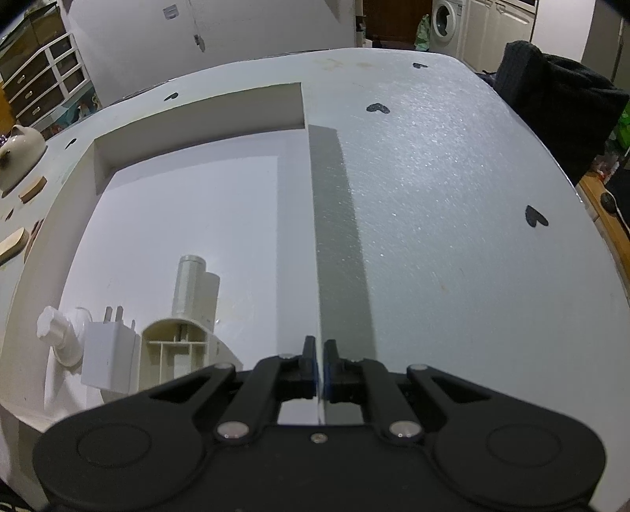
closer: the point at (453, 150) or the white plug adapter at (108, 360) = white plug adapter at (108, 360)
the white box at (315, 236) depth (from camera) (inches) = 8
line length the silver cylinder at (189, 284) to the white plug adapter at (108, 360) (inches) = 3
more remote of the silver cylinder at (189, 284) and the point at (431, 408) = silver cylinder at (189, 284)
